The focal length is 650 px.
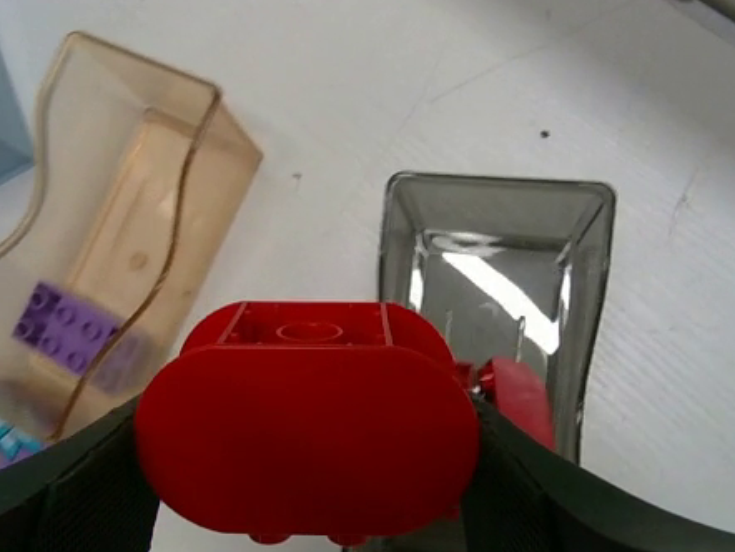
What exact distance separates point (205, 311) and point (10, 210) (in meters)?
0.129

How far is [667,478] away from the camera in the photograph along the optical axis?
268 mm

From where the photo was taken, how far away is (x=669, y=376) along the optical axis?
27.6cm

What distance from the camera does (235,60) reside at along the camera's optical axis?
340mm

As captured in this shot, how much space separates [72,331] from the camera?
303mm

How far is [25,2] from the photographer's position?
1.216 ft

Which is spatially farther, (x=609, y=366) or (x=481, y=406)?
(x=609, y=366)

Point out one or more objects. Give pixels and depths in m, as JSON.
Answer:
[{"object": "dark grey bin", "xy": [498, 190], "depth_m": 0.244}, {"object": "tan-orange bin", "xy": [123, 140], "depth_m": 0.341}, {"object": "purple brick", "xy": [65, 323], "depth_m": 0.303}, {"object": "rounded red lego", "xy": [306, 431], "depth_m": 0.113}]

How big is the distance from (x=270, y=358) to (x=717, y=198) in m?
0.246

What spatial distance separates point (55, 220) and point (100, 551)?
0.257 m

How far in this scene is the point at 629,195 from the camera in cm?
29.4

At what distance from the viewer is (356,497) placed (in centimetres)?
11.7

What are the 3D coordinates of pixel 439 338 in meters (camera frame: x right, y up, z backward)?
(0.016, -0.014, -0.141)

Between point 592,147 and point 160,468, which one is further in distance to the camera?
point 592,147

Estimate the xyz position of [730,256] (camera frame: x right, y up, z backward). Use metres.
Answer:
(0.153, 0.008, -0.281)

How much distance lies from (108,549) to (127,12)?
32.7 cm

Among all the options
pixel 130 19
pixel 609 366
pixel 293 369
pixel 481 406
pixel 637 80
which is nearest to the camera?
pixel 293 369

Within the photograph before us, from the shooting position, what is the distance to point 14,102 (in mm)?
355
